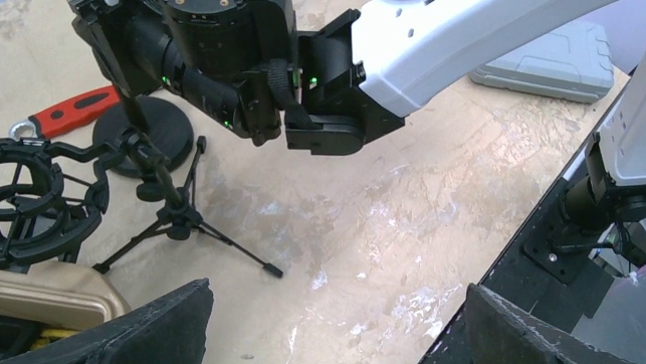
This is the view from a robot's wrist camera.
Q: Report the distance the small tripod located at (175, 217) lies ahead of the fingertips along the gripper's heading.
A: 199 mm
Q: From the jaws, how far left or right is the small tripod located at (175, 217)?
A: 171 mm to the left
